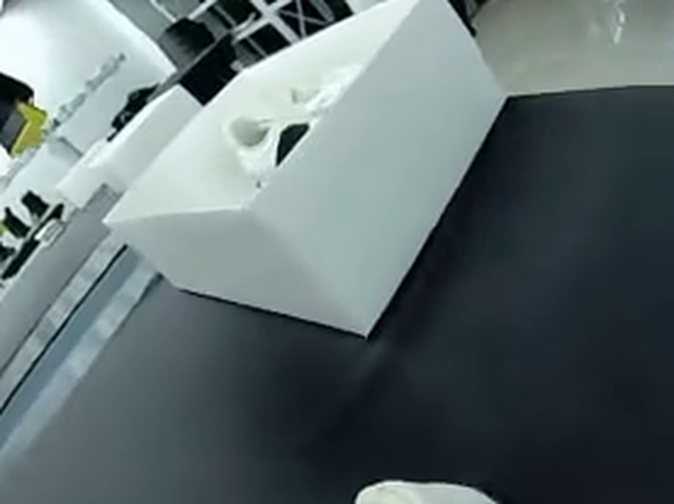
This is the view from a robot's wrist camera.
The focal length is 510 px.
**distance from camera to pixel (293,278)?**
0.371 meters.

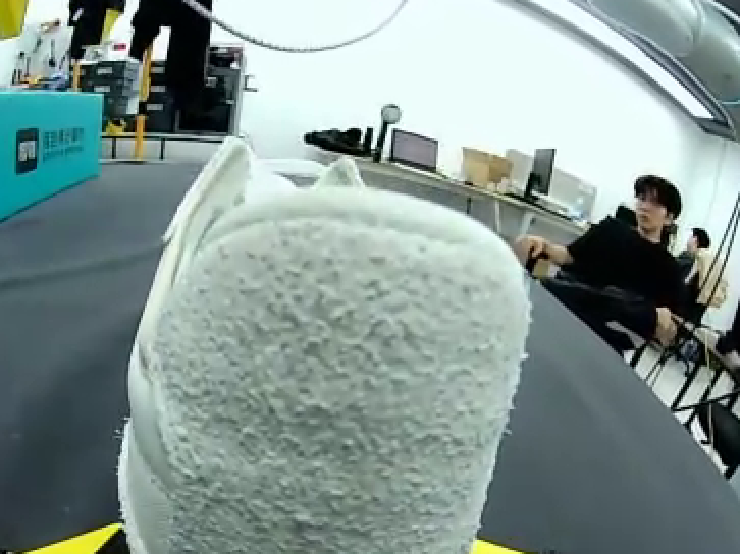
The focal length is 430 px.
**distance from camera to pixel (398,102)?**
3.067 meters.

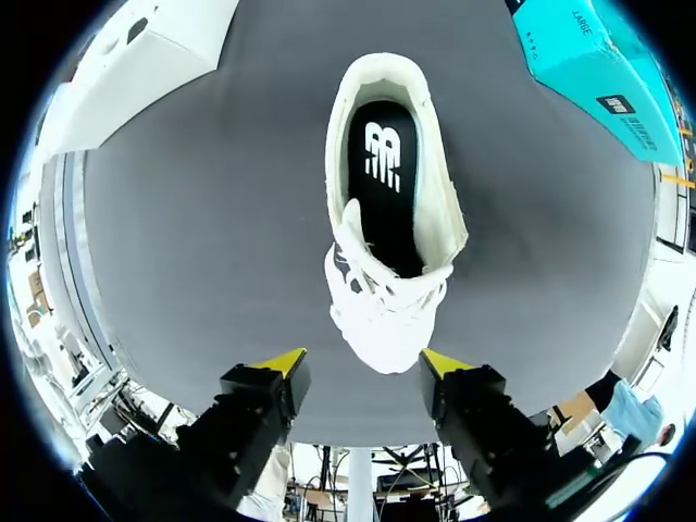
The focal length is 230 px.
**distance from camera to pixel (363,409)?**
0.327 meters.

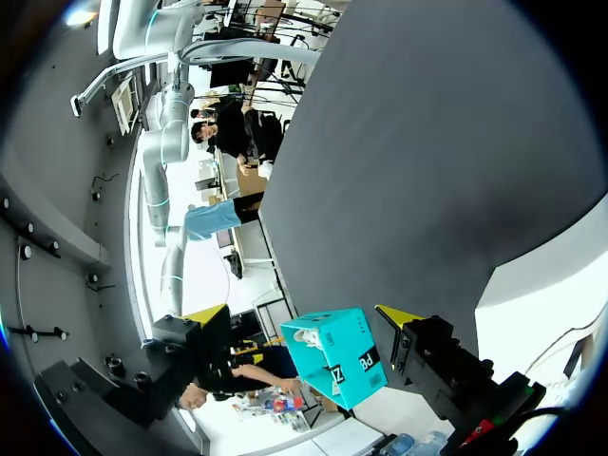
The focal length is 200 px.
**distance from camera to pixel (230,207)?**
2.459 meters.

